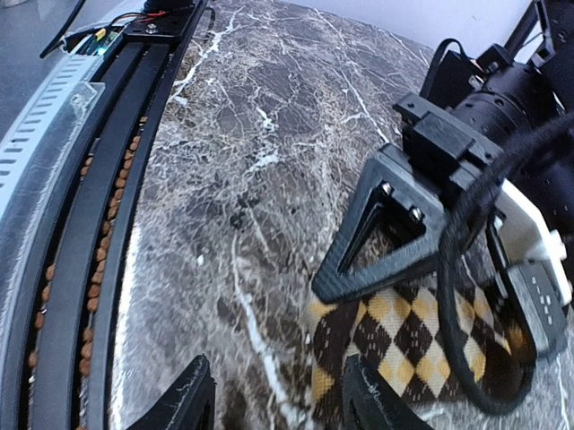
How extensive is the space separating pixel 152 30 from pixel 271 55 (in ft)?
0.45

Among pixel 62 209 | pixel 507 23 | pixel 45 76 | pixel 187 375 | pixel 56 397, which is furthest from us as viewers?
pixel 507 23

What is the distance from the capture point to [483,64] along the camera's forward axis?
16.5cm

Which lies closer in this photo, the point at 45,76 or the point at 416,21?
the point at 45,76

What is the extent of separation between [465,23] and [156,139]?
747 mm

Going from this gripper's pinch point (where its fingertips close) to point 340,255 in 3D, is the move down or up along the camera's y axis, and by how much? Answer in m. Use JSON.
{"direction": "up", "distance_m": 0.032}

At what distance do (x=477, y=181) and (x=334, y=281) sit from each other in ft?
0.27

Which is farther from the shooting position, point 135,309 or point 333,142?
point 333,142

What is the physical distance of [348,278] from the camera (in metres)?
0.15

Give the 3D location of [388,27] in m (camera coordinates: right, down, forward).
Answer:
(0.244, -0.418, 0.565)

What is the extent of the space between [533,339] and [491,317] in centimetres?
10.0

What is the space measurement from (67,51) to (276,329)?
1.126 ft

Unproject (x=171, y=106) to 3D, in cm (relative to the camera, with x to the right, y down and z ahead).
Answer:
(-8.6, -8.8, 22.7)

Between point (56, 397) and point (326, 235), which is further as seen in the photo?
point (326, 235)

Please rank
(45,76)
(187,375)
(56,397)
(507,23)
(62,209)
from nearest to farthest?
(187,375) → (56,397) → (62,209) → (45,76) → (507,23)

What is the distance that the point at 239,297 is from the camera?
0.15 metres

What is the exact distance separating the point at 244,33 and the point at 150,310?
13.46 inches

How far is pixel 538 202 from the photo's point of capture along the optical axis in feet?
0.52

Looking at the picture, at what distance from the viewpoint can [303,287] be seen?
0.548 feet

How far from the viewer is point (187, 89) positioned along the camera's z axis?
0.24m

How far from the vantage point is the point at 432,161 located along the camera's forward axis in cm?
12.8

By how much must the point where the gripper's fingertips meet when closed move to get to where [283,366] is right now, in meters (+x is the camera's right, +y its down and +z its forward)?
(0.002, 0.023, 0.046)

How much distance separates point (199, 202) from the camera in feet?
0.60

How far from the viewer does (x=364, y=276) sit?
14.3cm

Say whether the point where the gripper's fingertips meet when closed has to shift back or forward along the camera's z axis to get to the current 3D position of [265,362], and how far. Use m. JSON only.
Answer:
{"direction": "forward", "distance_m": 0.045}

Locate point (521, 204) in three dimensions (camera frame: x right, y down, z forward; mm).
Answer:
(116, -5, 116)

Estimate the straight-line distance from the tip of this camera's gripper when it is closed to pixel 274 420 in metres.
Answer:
0.05
